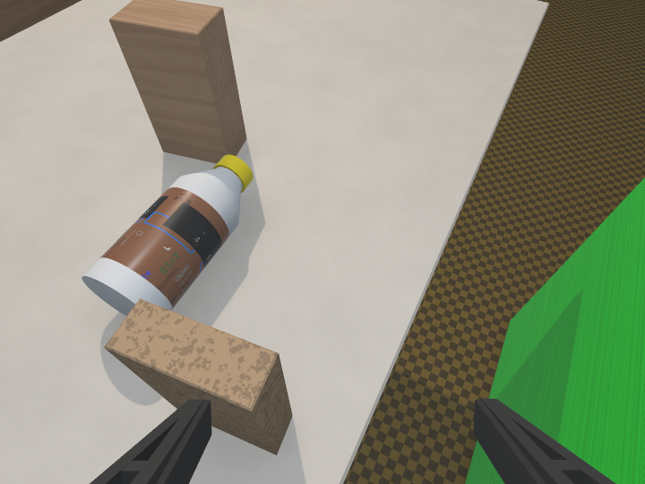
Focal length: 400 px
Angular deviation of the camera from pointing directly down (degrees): 36°
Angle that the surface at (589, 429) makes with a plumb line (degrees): 0°
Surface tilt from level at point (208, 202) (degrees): 35°
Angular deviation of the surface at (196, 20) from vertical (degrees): 90°
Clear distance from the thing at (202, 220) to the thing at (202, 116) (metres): 0.025 metres
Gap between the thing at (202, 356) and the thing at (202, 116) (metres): 0.194 metres
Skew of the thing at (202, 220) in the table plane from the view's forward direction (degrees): 25°
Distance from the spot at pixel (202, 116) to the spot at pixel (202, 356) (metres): 0.235 metres
